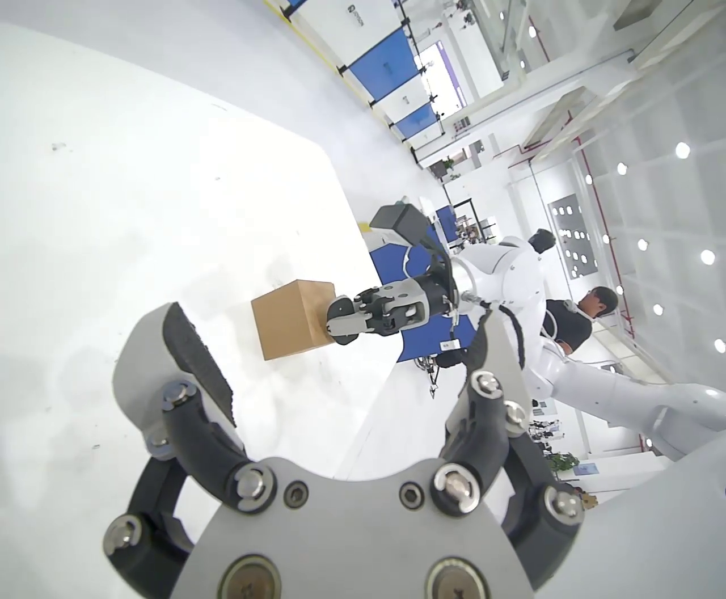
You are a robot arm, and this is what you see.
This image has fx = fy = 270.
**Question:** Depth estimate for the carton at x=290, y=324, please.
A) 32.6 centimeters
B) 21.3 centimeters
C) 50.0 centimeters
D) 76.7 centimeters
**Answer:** A

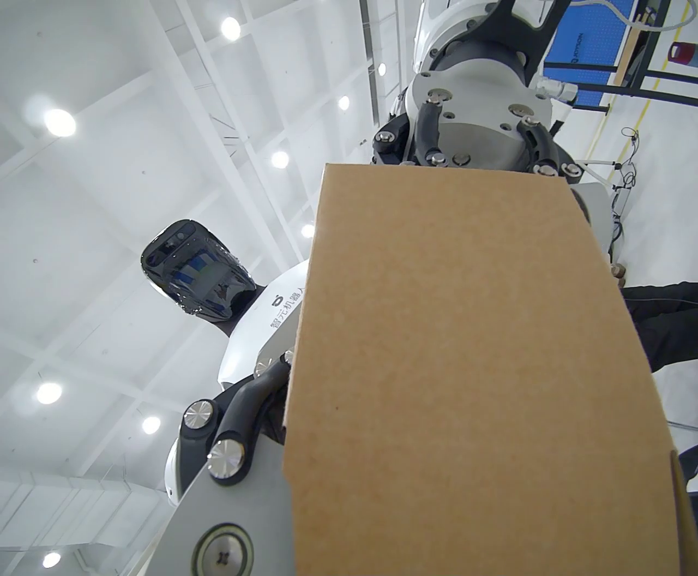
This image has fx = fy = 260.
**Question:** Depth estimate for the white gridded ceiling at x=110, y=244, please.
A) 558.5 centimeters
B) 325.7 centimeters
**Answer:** B

